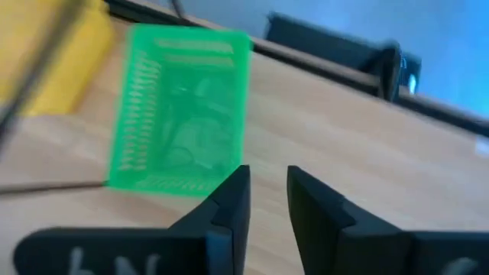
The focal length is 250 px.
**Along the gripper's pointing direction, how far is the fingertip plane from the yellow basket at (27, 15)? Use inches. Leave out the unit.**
10.3

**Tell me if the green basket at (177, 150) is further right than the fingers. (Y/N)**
N

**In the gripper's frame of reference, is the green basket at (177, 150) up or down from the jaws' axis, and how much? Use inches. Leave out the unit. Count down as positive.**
2.3

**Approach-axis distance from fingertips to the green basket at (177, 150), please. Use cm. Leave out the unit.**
17.0

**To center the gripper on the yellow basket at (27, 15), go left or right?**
left

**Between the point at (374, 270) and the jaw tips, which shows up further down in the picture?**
the point at (374, 270)

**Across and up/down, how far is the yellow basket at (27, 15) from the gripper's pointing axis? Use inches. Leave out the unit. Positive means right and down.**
(-11.5, -3.7)

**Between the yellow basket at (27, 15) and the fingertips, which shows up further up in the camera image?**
the yellow basket at (27, 15)

